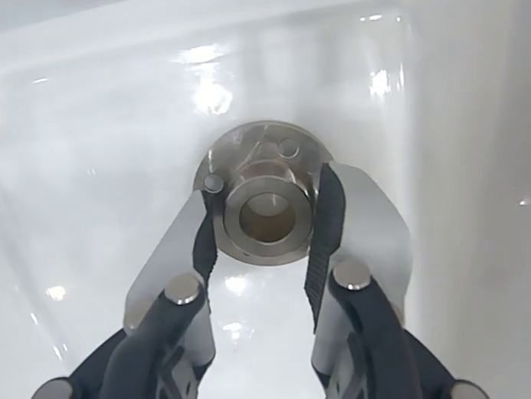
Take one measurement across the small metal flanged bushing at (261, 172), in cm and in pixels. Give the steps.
Actual span ≈ 5.1 cm
Endpoints: (240, 259), (274, 122)
Apparent span = √((274 − 240)² + (259 − 122)²) = 141 px
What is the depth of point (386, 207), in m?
0.101
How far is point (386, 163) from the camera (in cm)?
14.8
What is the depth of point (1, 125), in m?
0.144
